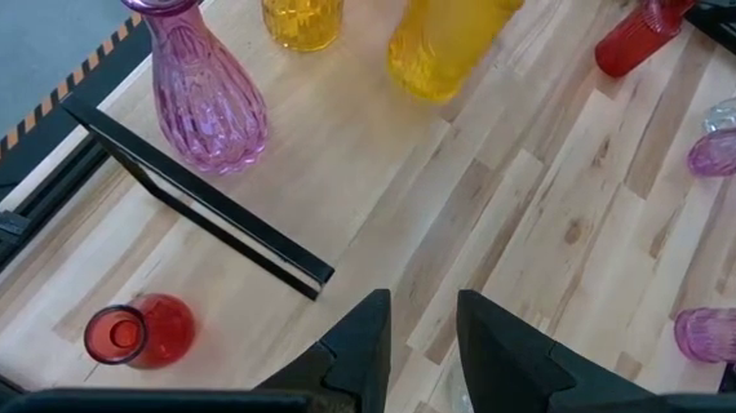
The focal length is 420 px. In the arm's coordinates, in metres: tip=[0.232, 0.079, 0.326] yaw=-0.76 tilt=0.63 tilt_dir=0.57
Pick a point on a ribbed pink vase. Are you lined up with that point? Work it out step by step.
Ribbed pink vase: pixel (209, 98)
Where the gripper would land, going straight down: (346, 336)
Gap right in the picture ≈ -0.097 m
Gap up in the picture ≈ 0.126 m
Picture right, in the arm's axes = (cos(yaw), sin(yaw)) = (cos(-0.76), sin(-0.76)) = (0.725, -0.689)
Picture up, in the arm's axes = (-sin(yaw), cos(yaw)) = (0.689, 0.725)
Move = gap right × picture right + gap up × picture up = -0.097 × (0.725, -0.689) + 0.126 × (0.689, 0.725) = (0.016, 0.158) m
Target = tip + move = (0.232, 0.079) + (0.016, 0.158) = (0.248, 0.237) m
Distance to move = √(0.016² + 0.158²) = 0.159 m
Lined up (within 0.02 m)? 0.159 ≥ 0.02, so no
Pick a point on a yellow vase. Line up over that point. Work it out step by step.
Yellow vase: pixel (304, 21)
Where the gripper would land, going straight down: (346, 336)
Gap right in the picture ≈ -0.050 m
Gap up in the picture ≈ 0.218 m
Picture right, in the arm's axes = (cos(yaw), sin(yaw)) = (cos(-0.76), sin(-0.76)) = (0.725, -0.689)
Picture up, in the arm's axes = (-sin(yaw), cos(yaw)) = (0.689, 0.725)
Move = gap right × picture right + gap up × picture up = -0.050 × (0.725, -0.689) + 0.218 × (0.689, 0.725) = (0.114, 0.193) m
Target = tip + move = (0.232, 0.079) + (0.114, 0.193) = (0.346, 0.272) m
Distance to move = √(0.114² + 0.193²) = 0.224 m
Lined up before moving (within 0.02 m)? 0.224 ≥ 0.02, so no
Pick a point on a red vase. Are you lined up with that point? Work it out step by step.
Red vase: pixel (140, 331)
Where the gripper would land, going straight down: (346, 336)
Gap right in the picture ≈ -0.161 m
Gap up in the picture ≈ 0.000 m
Picture right, in the arm's axes = (cos(yaw), sin(yaw)) = (cos(-0.76), sin(-0.76)) = (0.725, -0.689)
Picture up, in the arm's axes = (-sin(yaw), cos(yaw)) = (0.689, 0.725)
Move = gap right × picture right + gap up × picture up = -0.161 × (0.725, -0.689) + 0.000 × (0.689, 0.725) = (-0.117, 0.111) m
Target = tip + move = (0.232, 0.079) + (-0.117, 0.111) = (0.115, 0.190) m
Distance to move = √((-0.117)² + 0.111²) = 0.161 m
Lined up (within 0.02 m)? 0.161 ≥ 0.02, so no
